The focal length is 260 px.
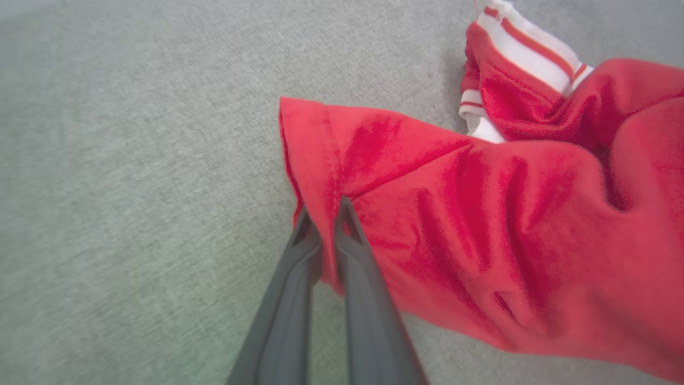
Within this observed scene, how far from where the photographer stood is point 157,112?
135mm

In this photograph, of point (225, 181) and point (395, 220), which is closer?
point (395, 220)

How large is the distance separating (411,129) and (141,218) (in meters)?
0.125

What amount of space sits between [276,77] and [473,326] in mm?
154

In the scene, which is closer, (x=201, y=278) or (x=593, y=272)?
(x=593, y=272)

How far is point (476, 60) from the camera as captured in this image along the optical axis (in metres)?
0.137

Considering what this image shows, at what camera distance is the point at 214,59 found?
151 mm

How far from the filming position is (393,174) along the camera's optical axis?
0.360ft

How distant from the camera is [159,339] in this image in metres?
0.100

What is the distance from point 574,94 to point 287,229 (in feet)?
0.469

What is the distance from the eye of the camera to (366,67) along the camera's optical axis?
16.0 cm

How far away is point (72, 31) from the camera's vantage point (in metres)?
0.156

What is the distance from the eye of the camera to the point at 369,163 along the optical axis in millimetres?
110

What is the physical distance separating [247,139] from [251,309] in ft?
0.262

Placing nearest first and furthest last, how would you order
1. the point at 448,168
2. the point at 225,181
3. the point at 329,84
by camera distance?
1. the point at 448,168
2. the point at 225,181
3. the point at 329,84

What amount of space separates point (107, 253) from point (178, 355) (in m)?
0.053

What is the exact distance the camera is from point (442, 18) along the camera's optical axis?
7.29 inches

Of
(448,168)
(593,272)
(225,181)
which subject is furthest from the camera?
(225,181)

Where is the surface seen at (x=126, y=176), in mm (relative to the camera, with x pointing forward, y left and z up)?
(121, 101, 4)

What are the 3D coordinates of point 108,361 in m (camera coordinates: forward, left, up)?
(0.096, 0.090, -0.068)

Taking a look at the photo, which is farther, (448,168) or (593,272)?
(448,168)

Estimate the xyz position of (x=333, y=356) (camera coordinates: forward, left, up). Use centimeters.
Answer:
(10.6, 0.3, -7.0)

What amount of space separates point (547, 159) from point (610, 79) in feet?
0.193
